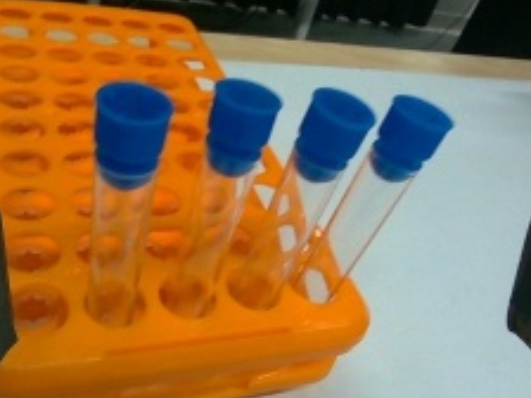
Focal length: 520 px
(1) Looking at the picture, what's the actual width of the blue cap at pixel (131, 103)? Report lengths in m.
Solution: 0.015 m or so.
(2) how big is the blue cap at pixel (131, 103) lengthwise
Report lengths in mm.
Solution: Estimated 22 mm.
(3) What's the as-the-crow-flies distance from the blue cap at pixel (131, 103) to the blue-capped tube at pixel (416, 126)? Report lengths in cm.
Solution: About 7.1 cm, straight-line.
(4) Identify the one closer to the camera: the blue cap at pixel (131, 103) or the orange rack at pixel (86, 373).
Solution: The blue cap is closest.
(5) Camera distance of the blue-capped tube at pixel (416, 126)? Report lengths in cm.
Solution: The blue-capped tube at pixel (416, 126) sits about 12.8 cm away.
